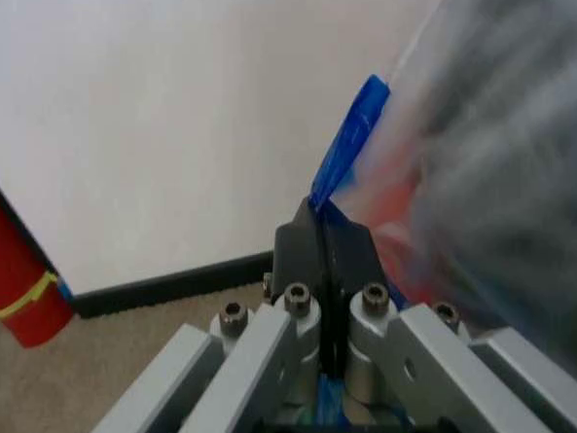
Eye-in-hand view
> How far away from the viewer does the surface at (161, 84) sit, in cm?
Somewhere near 44.8 cm.
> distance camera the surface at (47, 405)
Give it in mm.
547 mm, roughly.
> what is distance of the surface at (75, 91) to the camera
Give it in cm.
Depth: 45.3 cm.
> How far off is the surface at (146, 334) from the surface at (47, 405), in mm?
roughly 180 mm
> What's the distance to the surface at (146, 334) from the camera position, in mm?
Depth: 595 mm.
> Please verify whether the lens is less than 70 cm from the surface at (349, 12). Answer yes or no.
yes
